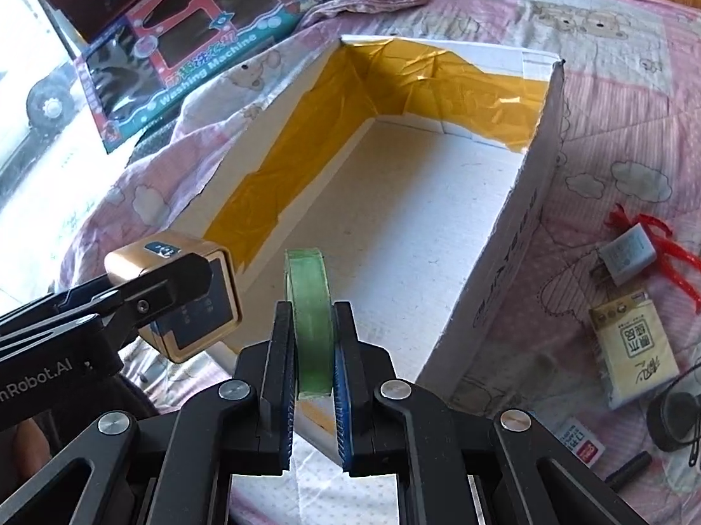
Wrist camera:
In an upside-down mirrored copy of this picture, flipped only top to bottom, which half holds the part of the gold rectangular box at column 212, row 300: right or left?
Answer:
left
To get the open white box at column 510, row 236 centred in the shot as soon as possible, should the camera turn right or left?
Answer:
right
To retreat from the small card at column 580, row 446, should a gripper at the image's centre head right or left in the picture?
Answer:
left
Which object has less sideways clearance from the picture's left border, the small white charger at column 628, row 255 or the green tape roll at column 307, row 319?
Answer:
the green tape roll
